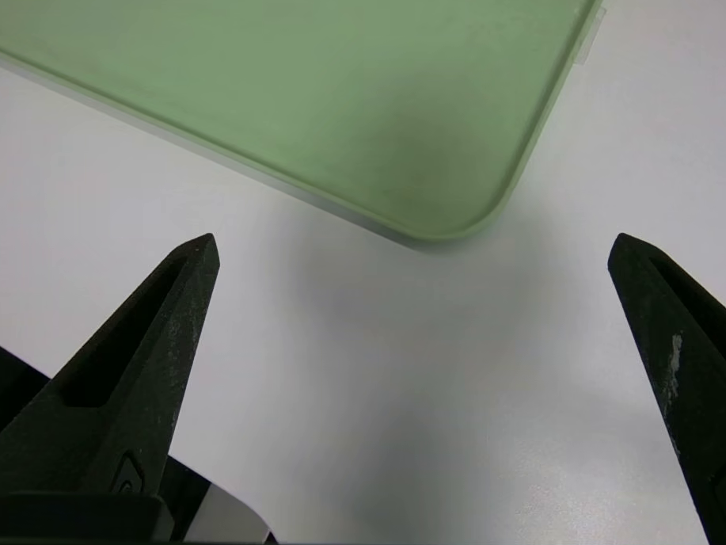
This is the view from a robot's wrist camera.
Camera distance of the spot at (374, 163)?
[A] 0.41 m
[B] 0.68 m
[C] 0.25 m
C
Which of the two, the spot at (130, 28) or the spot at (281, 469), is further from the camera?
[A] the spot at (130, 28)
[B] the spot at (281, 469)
A
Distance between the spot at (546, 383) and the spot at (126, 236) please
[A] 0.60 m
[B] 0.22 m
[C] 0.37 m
B
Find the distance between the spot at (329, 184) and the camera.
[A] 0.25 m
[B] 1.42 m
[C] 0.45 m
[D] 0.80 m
A
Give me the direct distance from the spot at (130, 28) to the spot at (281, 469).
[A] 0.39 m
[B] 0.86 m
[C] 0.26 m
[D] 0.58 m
C
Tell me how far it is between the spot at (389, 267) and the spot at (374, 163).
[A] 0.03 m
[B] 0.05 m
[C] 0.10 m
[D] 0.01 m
B
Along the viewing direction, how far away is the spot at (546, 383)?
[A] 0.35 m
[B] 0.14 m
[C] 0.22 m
C
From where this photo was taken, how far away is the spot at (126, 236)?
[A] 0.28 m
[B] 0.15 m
A
